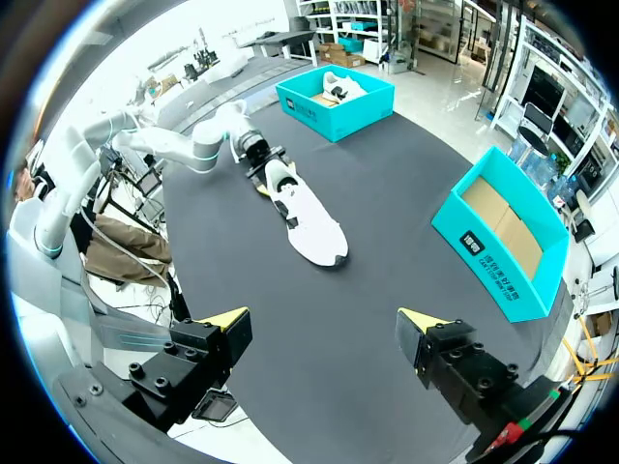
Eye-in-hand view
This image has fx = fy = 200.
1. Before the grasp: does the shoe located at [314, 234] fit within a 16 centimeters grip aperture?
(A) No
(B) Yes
B
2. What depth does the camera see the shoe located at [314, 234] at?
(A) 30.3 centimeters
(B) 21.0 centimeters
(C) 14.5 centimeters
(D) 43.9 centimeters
D
